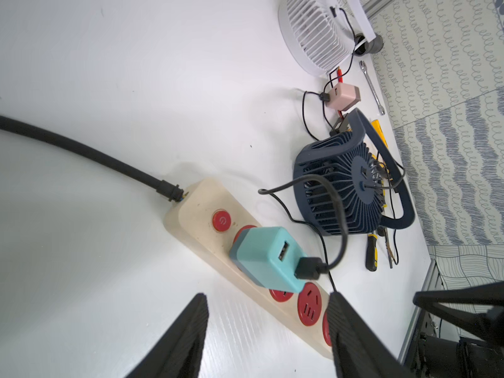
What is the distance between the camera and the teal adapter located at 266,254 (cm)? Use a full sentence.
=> Along the camera's viewing axis, the teal adapter located at 266,254 is 13.3 centimetres out.
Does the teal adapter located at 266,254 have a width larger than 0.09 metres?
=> no
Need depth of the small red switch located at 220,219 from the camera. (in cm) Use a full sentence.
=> From the viewpoint of this photo, the small red switch located at 220,219 is 16.6 centimetres away.
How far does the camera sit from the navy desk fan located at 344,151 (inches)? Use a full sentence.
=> In this image, the depth of the navy desk fan located at 344,151 is roughly 8.5 inches.
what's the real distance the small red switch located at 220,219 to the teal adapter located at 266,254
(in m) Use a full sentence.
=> Measured point to point, the small red switch located at 220,219 and the teal adapter located at 266,254 are 0.051 metres apart.
